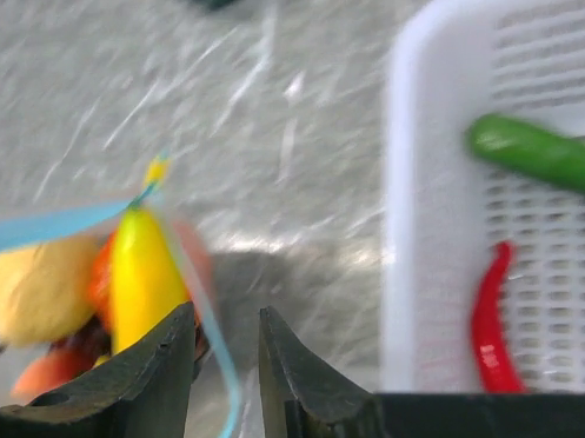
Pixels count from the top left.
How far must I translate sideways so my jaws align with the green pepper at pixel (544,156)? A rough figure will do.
right: 18 centimetres
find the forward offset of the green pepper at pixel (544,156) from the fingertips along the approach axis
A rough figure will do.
about 13 centimetres
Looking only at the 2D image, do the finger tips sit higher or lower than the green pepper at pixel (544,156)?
lower
